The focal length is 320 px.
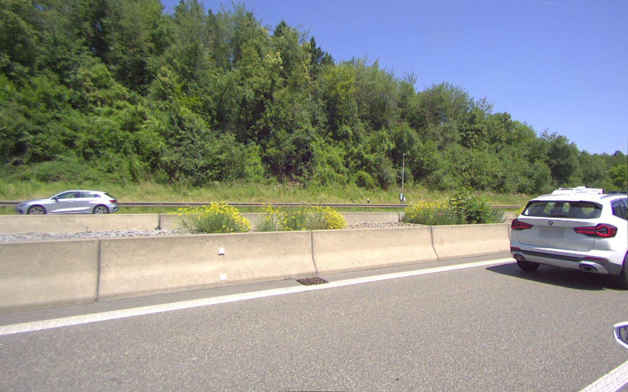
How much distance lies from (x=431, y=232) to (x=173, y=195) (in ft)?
74.5

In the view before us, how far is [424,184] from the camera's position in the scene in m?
47.9

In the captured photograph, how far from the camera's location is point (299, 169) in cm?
4071

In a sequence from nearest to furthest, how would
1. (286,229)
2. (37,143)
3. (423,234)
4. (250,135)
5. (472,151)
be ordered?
(286,229) < (423,234) < (37,143) < (250,135) < (472,151)

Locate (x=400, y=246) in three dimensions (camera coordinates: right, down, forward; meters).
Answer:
(1.98, 1.09, 7.59)

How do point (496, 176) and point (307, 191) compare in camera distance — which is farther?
point (496, 176)

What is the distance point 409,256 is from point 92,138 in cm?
3062

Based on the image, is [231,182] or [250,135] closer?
[231,182]

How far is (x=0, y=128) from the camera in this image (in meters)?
24.3

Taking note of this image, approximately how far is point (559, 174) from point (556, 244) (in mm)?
89056

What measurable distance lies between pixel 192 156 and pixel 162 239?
88.7 ft

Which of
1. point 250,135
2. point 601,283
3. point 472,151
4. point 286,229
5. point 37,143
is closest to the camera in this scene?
point 601,283

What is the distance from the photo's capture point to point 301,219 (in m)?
7.51

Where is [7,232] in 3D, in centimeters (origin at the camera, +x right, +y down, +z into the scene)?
(-513, 55, 534)

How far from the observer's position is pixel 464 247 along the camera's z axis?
8.70 meters

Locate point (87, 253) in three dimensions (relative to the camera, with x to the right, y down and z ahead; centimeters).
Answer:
(-319, 74, 450)

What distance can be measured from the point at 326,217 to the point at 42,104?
103 ft

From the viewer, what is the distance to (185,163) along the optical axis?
29.1 m

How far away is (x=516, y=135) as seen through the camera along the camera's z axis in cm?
7338

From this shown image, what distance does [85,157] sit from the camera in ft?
91.3

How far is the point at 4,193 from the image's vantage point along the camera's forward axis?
65.8 feet

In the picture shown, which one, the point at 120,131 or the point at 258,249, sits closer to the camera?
the point at 258,249

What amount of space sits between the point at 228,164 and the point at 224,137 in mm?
2612
